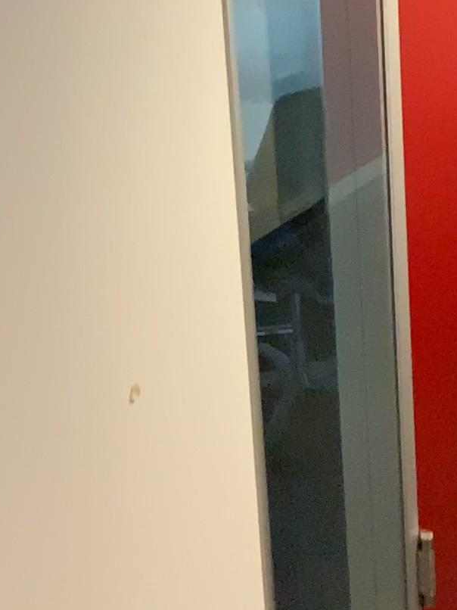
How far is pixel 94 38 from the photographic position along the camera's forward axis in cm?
99

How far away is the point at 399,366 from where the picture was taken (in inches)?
71.9

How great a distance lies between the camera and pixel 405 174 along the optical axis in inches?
69.2

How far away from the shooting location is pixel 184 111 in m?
1.13

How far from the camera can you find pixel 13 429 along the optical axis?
950mm

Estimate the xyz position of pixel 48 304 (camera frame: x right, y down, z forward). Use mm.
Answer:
(-142, -1, 974)

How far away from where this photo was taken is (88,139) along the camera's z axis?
3.28 ft

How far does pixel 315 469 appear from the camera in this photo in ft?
6.32

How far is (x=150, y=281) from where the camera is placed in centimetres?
111

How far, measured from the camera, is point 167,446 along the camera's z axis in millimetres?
1174
